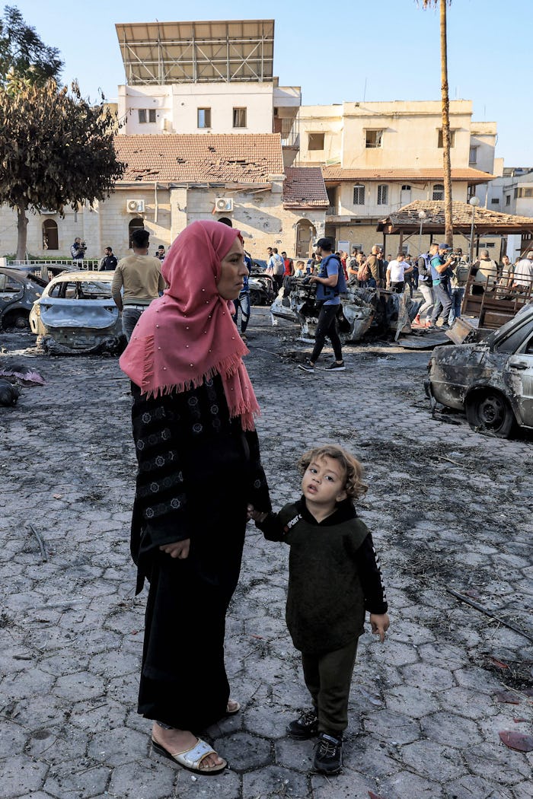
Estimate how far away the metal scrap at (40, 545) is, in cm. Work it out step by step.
Edges: (30, 523), (46, 562)
Physical span ~ 28.9 cm
Apparent span = sqrt((46 - 30)**2 + (562 - 523)**2) = 42 px
Focal length ~ 640 px
Depth = focal length * physical span / apparent span = 640 * 28.9 / 42 = 440.4 cm
